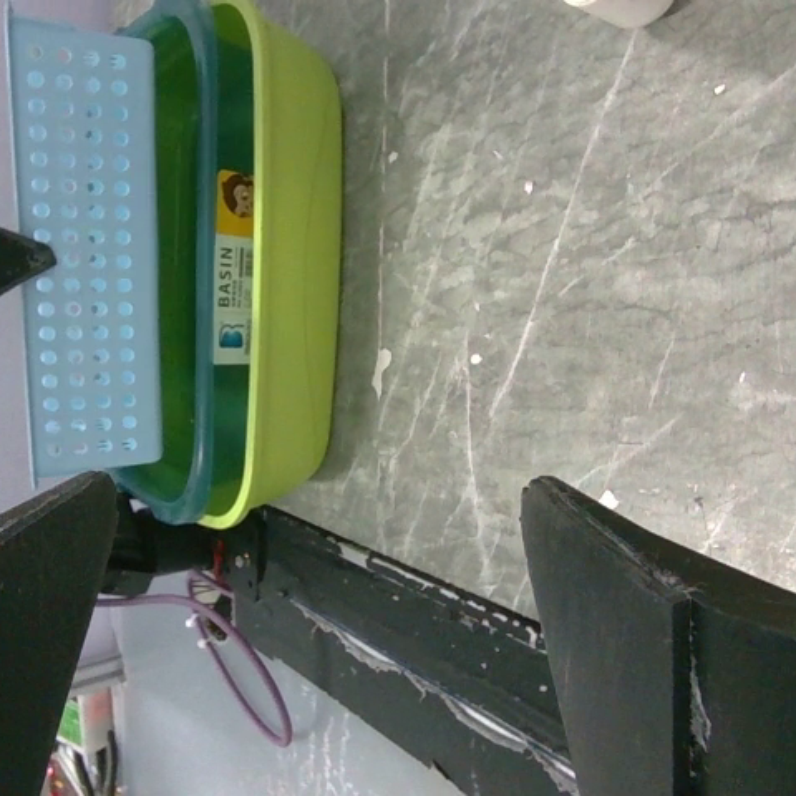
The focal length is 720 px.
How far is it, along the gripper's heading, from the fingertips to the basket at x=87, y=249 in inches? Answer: 10.5 inches
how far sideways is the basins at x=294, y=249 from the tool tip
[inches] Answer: Left by 1.1 inches
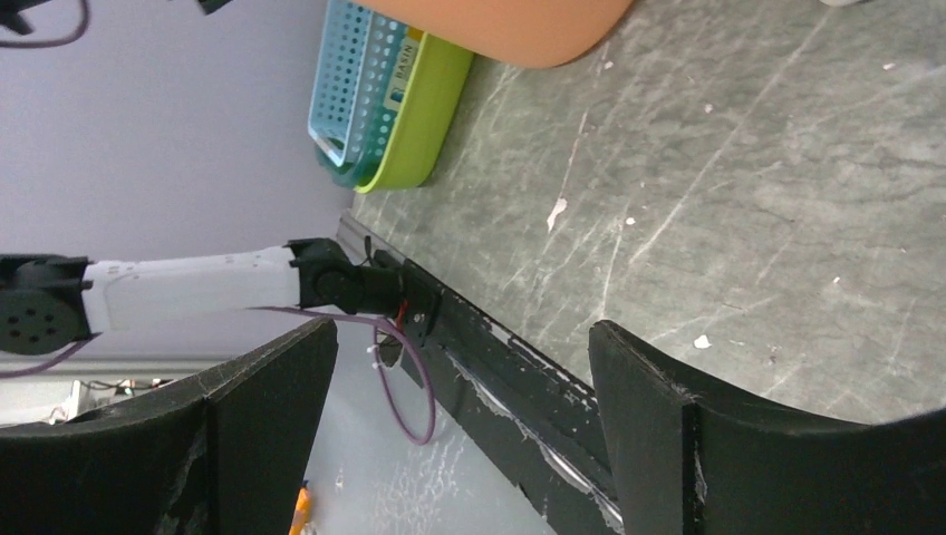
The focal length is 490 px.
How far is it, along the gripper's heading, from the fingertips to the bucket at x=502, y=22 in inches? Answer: 12.2 inches
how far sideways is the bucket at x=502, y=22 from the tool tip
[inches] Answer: Right by 0.8 inches
